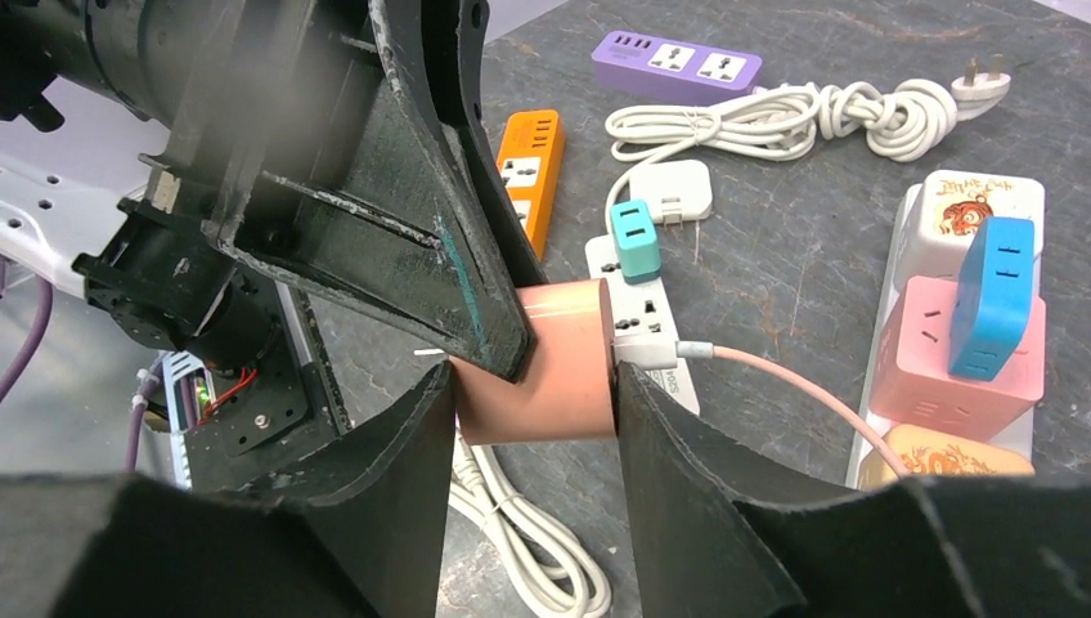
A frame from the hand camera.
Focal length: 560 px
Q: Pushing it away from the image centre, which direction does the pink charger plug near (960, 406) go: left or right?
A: right
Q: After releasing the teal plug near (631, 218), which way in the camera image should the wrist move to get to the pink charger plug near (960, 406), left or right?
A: right
